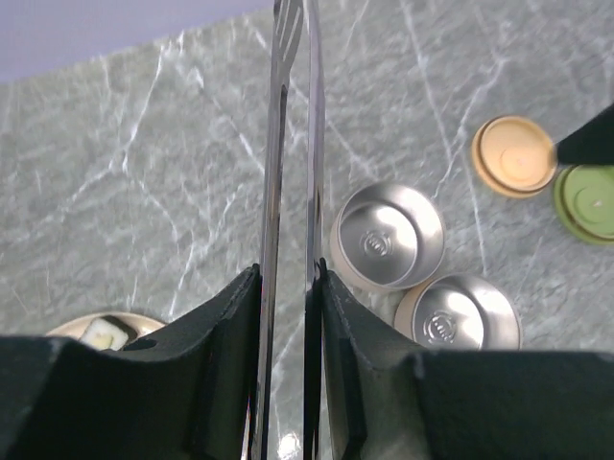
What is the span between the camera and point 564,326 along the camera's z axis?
1.473 ft

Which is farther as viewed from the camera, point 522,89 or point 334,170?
point 522,89

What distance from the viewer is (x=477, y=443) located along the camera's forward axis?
29mm

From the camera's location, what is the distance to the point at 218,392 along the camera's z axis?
0.075 m

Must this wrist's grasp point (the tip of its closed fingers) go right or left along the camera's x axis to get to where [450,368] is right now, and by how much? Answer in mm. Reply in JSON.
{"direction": "right", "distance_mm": 19}

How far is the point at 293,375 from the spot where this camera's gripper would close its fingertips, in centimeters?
28.8

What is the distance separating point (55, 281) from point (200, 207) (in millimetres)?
173

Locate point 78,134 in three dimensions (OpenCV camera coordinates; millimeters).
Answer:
(-270, -116, 441)

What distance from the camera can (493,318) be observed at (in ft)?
1.353

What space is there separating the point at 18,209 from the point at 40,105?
130 mm

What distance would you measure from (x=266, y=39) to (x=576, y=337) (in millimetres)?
543

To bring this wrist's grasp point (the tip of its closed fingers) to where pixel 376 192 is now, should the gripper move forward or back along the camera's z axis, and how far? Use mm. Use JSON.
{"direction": "forward", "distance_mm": 269}

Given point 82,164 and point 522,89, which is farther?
point 522,89

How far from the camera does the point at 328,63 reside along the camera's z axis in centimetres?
50.2

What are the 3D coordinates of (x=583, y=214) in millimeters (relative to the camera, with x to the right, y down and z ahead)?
(356, -23, 476)

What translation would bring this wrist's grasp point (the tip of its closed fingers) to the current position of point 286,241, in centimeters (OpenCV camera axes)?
(-1.7, -0.7, 28.8)

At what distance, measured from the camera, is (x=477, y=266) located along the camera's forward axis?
455mm

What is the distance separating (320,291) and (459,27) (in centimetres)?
56.8

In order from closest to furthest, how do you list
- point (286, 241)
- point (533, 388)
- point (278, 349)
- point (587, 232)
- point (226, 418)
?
point (533, 388)
point (226, 418)
point (278, 349)
point (286, 241)
point (587, 232)

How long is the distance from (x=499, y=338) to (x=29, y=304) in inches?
19.74

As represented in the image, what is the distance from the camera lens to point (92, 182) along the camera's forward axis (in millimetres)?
429

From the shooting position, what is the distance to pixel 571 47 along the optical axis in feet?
1.821

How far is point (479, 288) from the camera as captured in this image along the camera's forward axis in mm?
406

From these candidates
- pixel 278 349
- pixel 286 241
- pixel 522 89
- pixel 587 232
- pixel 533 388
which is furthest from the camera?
pixel 522 89

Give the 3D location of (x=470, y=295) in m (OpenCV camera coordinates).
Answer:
(0.186, 0.072, 0.423)

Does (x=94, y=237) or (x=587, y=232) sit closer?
(x=94, y=237)

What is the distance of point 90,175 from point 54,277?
120mm
